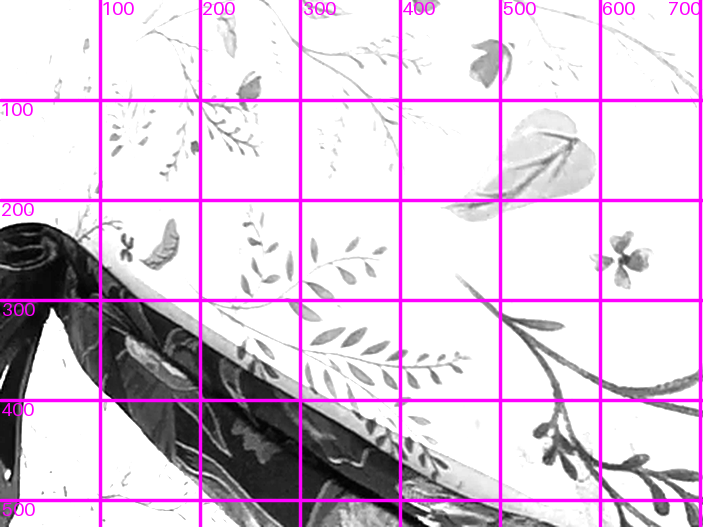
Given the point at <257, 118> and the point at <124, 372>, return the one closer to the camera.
The point at <257, 118> and the point at <124, 372> differ in depth, and the closer of them is the point at <257, 118>.

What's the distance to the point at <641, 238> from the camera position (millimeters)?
The depth of the point at <641, 238> is 90 millimetres.

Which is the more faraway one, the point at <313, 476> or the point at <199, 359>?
As for the point at <313, 476> and the point at <199, 359>, the farther away is the point at <199, 359>.

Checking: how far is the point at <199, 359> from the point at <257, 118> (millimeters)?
A string stretched from the point at <199, 359> to the point at <257, 118> would measure 76 millimetres.

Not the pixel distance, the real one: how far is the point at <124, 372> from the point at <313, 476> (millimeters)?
The distance from the point at <124, 372> to the point at <313, 476> is 92 millimetres.

